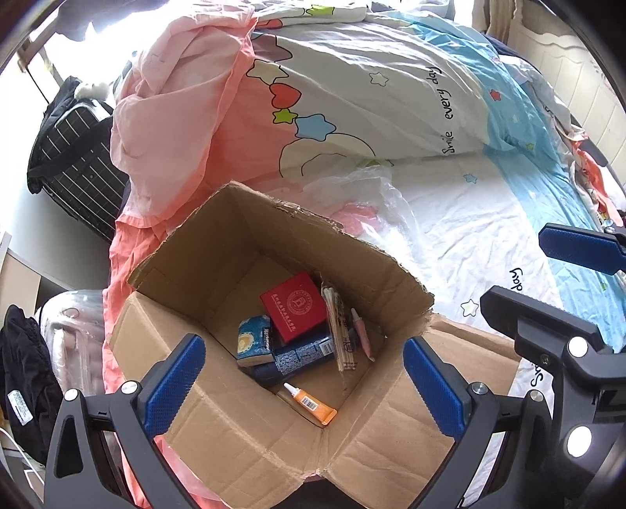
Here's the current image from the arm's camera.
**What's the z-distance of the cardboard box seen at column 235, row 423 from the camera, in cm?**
14.3cm

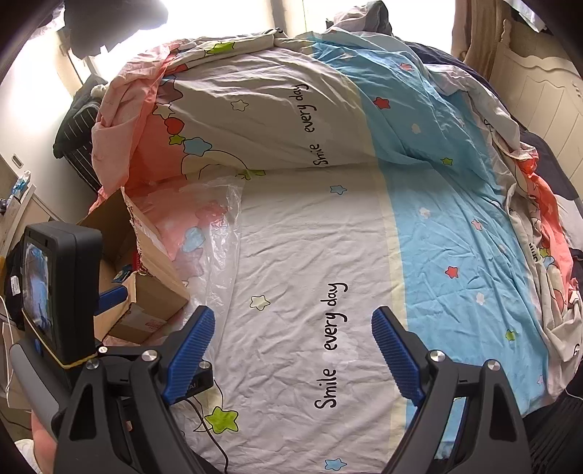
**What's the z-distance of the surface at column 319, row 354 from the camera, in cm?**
31.9cm

